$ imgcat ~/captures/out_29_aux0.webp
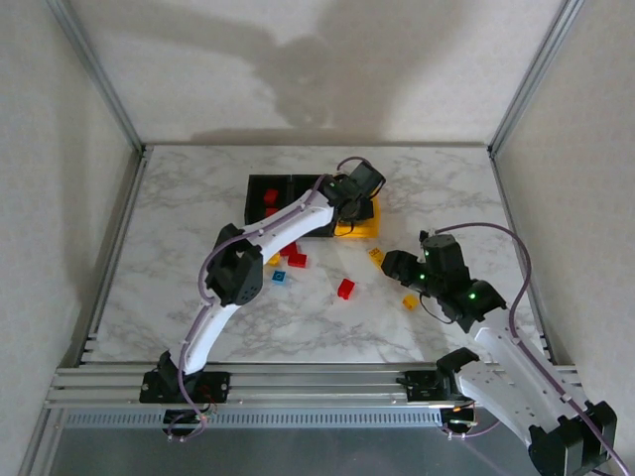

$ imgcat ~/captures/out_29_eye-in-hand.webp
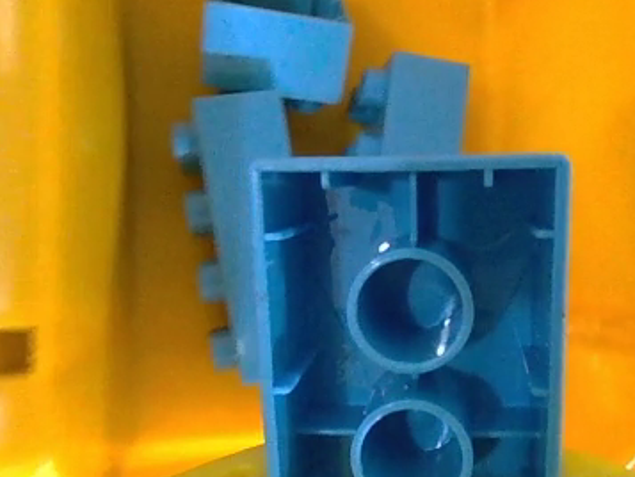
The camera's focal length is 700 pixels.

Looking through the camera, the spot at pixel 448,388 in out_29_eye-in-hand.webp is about 8.0 cm away.
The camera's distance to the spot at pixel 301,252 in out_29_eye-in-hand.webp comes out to 8.1 cm.
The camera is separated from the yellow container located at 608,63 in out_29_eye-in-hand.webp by 13.8 cm.
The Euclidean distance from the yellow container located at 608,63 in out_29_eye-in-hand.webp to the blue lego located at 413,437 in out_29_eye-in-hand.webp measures 9.4 cm.
